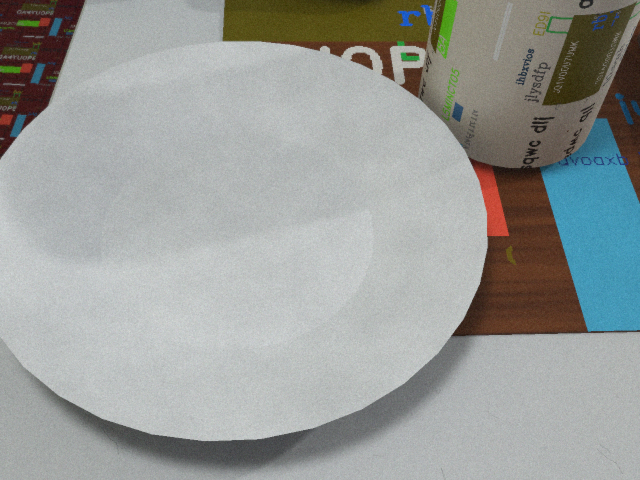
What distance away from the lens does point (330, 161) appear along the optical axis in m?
0.30

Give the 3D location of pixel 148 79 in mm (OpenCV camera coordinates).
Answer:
(-69, -65, 307)

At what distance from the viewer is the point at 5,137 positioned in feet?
5.25

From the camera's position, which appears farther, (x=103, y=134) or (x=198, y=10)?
(x=198, y=10)

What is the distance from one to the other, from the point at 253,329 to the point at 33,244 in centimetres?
8.1

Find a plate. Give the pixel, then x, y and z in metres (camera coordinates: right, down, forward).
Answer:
(235, 240), at (-0.031, 0.000, 0.276)

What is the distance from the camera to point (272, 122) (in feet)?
1.02

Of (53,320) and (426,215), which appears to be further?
(426,215)

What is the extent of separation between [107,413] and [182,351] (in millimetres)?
36

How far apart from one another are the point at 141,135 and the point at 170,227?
45mm

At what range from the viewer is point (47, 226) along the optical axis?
267 mm

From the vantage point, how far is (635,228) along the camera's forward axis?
11.46 inches

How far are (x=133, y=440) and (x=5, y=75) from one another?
167.3 cm

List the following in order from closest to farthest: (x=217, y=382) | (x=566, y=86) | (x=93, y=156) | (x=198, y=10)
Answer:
(x=217, y=382), (x=566, y=86), (x=93, y=156), (x=198, y=10)

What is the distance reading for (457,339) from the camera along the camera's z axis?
260mm

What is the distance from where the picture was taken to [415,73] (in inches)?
13.42

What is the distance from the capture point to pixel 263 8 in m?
0.37

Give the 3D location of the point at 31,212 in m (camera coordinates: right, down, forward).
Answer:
(-0.101, -0.010, 0.267)
